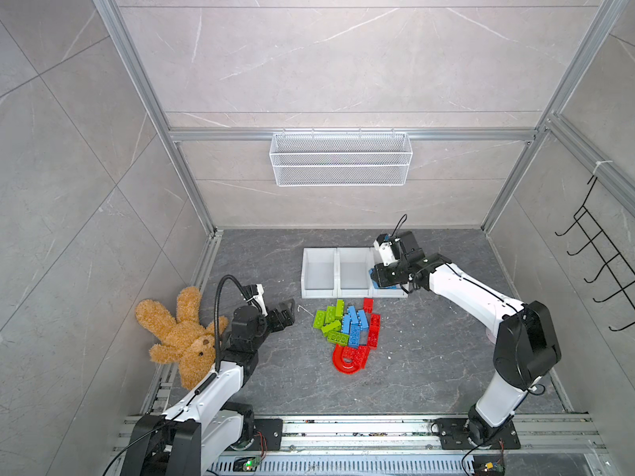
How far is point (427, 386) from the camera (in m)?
0.831
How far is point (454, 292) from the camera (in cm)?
58.5
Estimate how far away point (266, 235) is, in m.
1.206
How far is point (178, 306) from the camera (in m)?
0.911
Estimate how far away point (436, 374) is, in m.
0.855
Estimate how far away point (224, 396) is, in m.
0.547
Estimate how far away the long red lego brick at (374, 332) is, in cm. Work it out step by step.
Actual span ≈ 11.7 cm
Opposite edges: (373, 350), (376, 313)
Apparent span = √((376 − 373)² + (350 − 313)²) = 37 px
Focal length ≈ 290 px
Distance from the camera = focal length × actual span ÷ apparent span = 290 × 11.7 ÷ 37 = 91.7 cm
